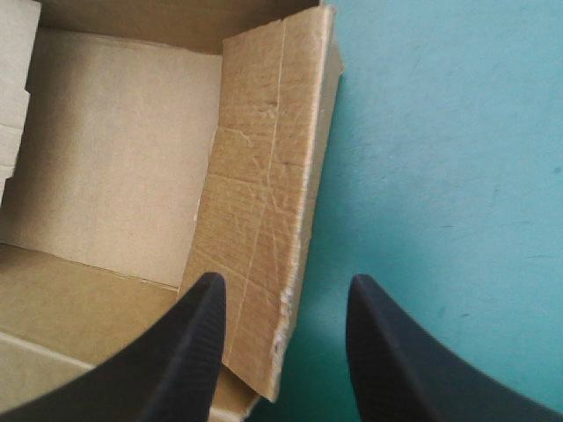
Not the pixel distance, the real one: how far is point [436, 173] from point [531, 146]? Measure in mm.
58 mm
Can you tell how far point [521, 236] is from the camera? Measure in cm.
27.0 cm
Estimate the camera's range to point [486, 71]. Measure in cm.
28.1 cm
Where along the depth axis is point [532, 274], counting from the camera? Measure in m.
0.268 m
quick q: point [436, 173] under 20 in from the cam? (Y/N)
Y
